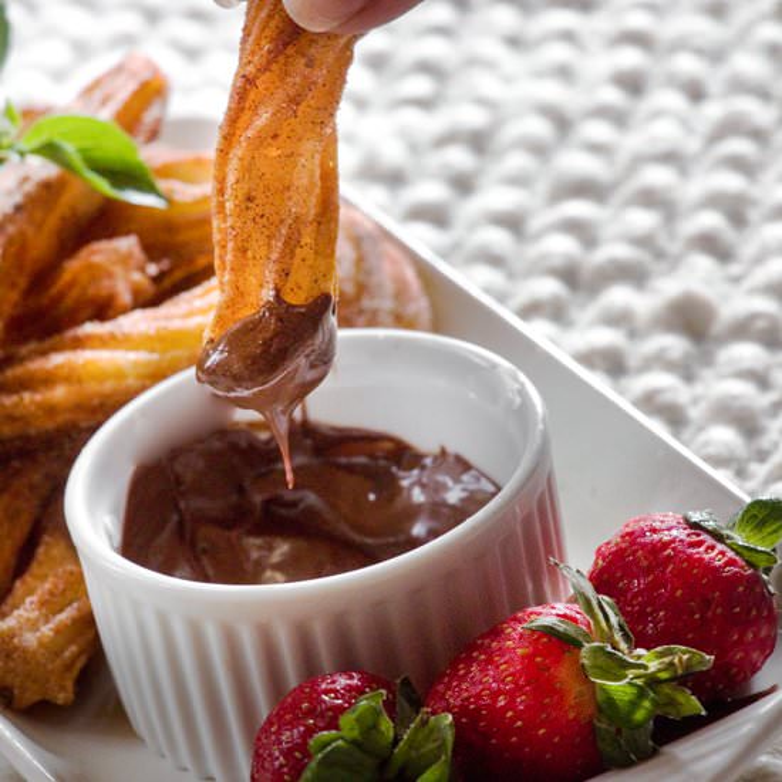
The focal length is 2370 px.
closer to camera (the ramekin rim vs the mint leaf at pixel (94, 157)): The ramekin rim.
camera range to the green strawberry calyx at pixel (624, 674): 31.6 cm.
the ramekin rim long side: 7.2 cm.
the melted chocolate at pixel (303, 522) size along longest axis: 5.9 cm.
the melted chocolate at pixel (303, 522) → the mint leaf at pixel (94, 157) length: 9.0 cm.
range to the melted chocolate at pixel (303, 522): 37.2 cm.
